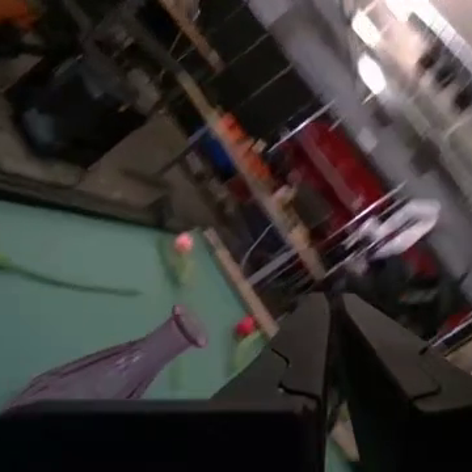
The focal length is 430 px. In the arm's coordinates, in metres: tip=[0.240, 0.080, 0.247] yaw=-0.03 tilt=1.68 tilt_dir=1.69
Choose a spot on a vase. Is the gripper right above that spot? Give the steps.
Vase: at (113, 374)
Spot straight below the gripper: left of the image
Gap right in the image ~ 0.002 m
Gap up in the image ~ 0.161 m
Image right, in the arm's axes = (cos(yaw), sin(yaw)) = (cos(-0.03), sin(-0.03)) = (1.000, -0.030)
Image up, in the arm's axes = (-sin(yaw), cos(yaw)) = (0.030, 1.000)
Move = gap right * image right + gap up * image up = 0.002 * (1.000, -0.030) + 0.161 * (0.030, 1.000) = (0.007, 0.161) m
Target = tip + move = (0.240, 0.080) + (0.007, 0.161) = (0.247, 0.241) m
Distance to move = sqrt(0.007**2 + 0.161**2) = 0.161 m
Lined up (within 0.02 m)? 0.161 >= 0.02, so no
